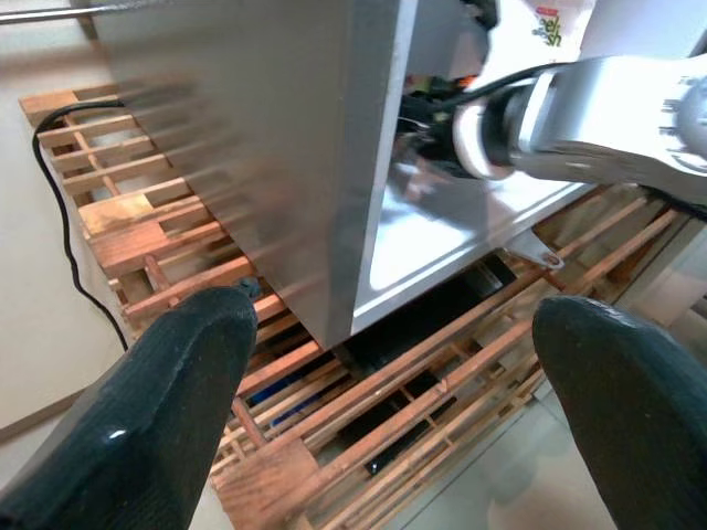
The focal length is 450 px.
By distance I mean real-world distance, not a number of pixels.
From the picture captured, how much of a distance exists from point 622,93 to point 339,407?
0.722 ft

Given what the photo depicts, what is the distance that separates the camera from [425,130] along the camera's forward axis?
297mm

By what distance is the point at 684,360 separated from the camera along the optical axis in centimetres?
6.8

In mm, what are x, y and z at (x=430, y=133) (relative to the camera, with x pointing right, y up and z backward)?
(50, 86, -294)

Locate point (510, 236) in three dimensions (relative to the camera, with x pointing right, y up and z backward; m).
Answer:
(0.125, 0.022, -0.358)

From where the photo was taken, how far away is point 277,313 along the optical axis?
0.313 metres

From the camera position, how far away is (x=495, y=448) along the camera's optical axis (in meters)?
0.902

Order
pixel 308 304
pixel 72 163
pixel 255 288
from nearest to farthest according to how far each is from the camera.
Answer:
1. pixel 308 304
2. pixel 255 288
3. pixel 72 163

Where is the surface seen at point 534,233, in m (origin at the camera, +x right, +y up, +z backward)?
(0.160, 0.028, -0.399)

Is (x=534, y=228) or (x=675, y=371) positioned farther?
(x=534, y=228)

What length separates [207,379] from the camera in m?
0.074

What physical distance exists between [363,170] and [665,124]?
13.5 cm

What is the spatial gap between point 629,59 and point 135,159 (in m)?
0.398

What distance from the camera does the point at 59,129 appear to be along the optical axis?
455mm

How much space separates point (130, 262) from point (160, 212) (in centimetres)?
5.3

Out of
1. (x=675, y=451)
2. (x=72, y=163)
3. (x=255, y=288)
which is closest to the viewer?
(x=675, y=451)

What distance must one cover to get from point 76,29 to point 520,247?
0.467 meters

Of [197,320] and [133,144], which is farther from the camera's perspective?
[133,144]

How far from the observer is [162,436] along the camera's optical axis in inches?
2.37

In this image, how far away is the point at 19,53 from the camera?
427 millimetres

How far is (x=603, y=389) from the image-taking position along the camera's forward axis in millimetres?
79

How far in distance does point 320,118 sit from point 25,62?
424 mm

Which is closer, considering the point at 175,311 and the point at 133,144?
the point at 175,311
